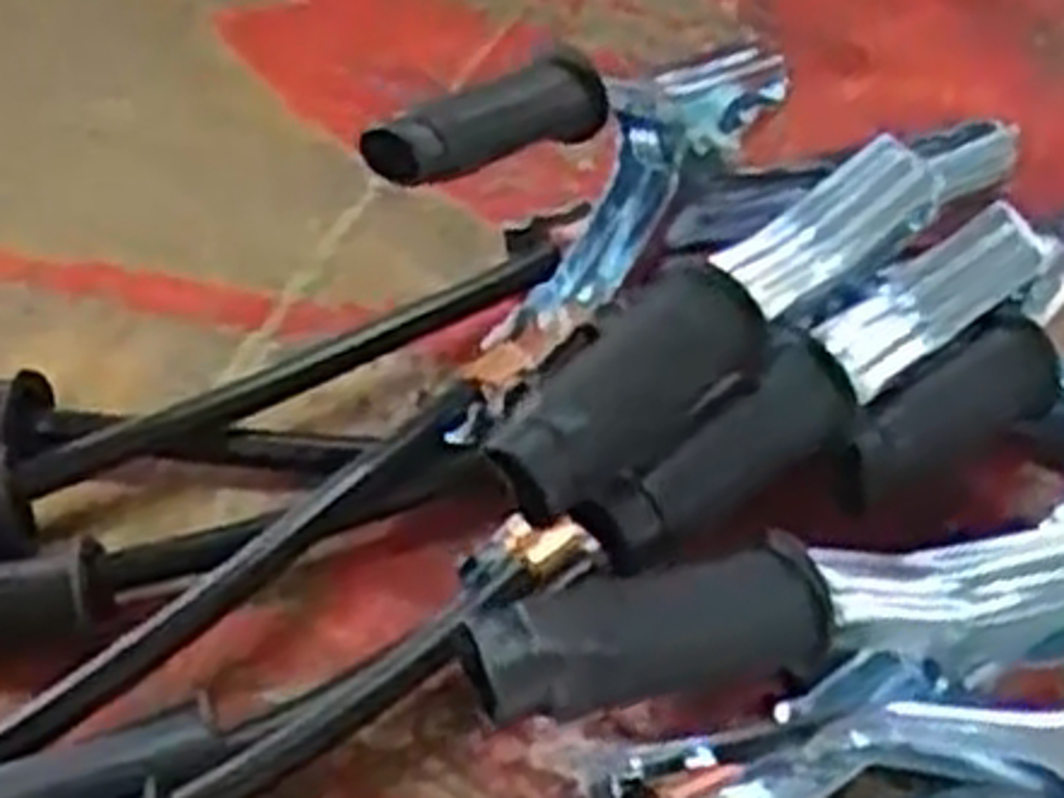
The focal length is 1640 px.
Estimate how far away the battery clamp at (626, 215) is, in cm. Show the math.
Edge pixels: (782, 56), (464, 378)
True span: about 11.0 cm
Apparent span = sqrt((782 - 464)^2 + (378 - 56)^2) = 453 px
Depth = focal length * true span / apparent span = 1640 * 11.0 / 453 = 39.8 cm
